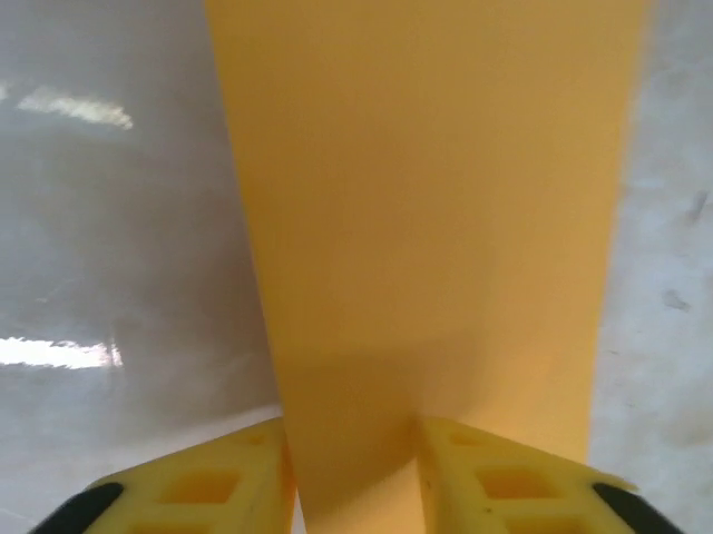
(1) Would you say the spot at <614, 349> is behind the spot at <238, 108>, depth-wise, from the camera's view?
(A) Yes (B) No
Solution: (A)
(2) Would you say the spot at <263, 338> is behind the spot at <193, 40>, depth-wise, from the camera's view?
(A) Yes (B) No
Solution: (A)
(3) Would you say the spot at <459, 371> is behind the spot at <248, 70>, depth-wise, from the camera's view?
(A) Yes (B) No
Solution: (A)
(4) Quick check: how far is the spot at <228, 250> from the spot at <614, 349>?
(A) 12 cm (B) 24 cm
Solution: (A)
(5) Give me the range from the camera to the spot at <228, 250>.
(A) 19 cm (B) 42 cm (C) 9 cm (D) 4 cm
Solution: (C)
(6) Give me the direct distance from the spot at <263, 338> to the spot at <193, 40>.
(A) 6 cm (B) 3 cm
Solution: (A)
